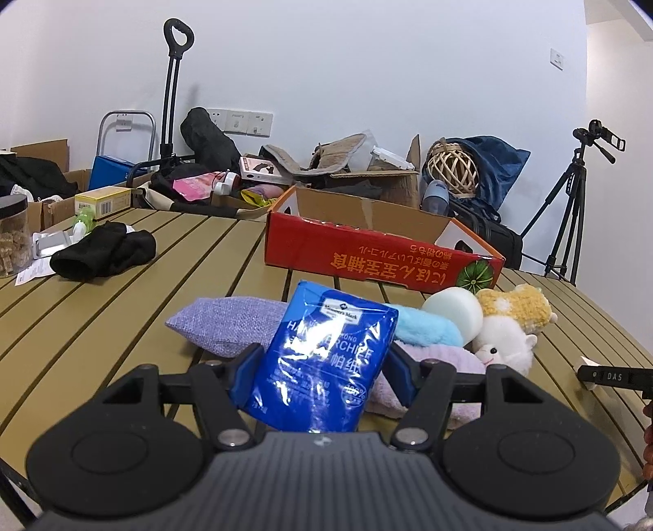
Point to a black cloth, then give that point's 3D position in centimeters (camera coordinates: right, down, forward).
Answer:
(106, 253), at (-25.3, -2.2, 28.8)

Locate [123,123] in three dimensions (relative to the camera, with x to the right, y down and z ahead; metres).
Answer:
(-0.838, -0.628, 0.959)

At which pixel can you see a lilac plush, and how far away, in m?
[464,361], 0.192 m

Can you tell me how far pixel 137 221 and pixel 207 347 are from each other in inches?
16.31

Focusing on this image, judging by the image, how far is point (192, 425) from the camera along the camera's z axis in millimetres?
164

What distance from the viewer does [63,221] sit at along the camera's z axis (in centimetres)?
42.0

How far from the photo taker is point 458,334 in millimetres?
222

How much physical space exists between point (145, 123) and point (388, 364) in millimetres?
1294

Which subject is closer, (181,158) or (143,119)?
(181,158)

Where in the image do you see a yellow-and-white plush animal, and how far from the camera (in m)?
[510, 322], 0.262 m

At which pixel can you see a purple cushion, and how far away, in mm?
(220, 322), 212 mm

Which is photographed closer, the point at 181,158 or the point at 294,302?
the point at 294,302

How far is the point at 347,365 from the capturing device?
0.13 meters

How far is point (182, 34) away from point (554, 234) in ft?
5.91

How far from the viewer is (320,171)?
679mm

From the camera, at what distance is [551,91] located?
0.92 m

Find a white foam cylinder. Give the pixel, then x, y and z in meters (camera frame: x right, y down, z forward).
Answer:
(453, 310), at (0.120, 0.035, 0.263)

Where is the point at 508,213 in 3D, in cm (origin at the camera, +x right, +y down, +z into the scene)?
(82.4, -26.4, 116.3)

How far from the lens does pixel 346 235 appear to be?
0.38 m

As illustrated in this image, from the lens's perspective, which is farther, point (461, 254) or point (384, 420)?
point (461, 254)

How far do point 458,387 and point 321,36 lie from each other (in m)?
1.21

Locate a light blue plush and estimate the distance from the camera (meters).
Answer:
(424, 326), 0.219 meters

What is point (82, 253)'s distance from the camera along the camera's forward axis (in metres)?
0.27
